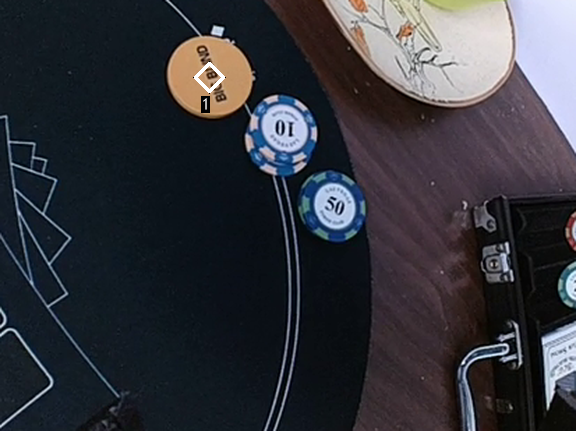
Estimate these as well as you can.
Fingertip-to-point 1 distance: 20.3cm.
